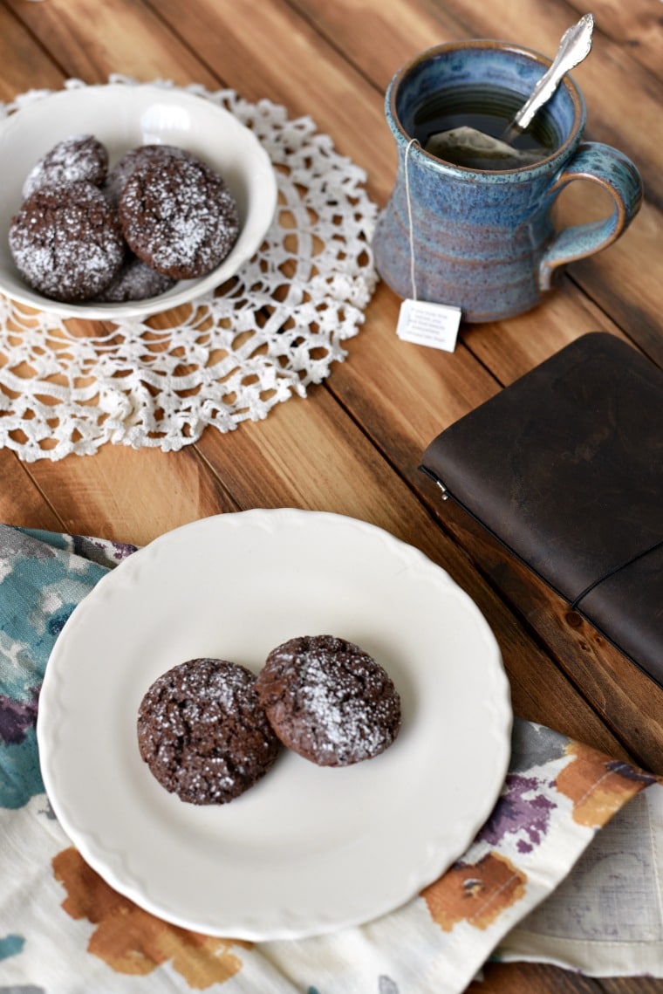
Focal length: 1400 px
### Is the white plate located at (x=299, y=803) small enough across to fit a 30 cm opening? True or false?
true

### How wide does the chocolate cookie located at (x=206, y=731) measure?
5.7 cm

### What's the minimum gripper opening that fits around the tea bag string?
0.1 cm

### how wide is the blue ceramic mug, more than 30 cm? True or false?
false

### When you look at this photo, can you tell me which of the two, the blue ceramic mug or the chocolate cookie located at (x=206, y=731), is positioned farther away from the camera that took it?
the blue ceramic mug

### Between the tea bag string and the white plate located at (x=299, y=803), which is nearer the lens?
the white plate

